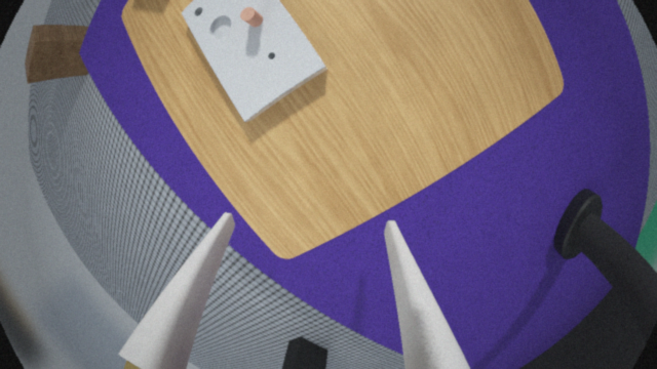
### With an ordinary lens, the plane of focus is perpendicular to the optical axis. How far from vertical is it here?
68 deg

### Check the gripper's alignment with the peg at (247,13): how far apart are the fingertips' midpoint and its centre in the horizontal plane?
12.2 cm

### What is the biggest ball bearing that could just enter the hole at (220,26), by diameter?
1.8 cm

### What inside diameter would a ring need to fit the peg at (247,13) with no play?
1.0 cm

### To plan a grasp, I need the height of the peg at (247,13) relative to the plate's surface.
1.4 cm

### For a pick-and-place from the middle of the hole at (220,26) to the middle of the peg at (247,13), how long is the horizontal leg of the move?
2.8 cm

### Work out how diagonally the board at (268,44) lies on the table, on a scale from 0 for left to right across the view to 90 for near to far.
59 deg

